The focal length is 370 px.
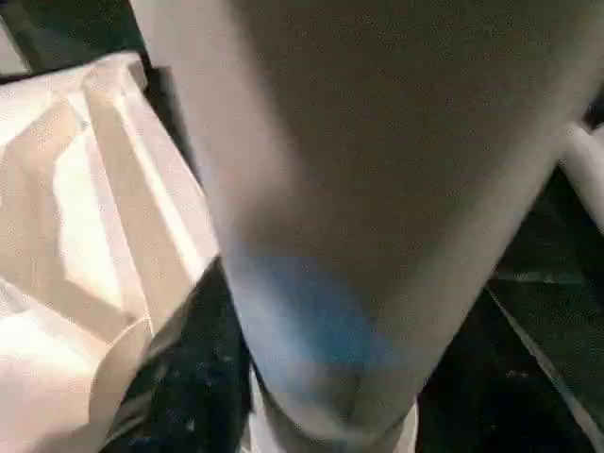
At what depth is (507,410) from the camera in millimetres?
61

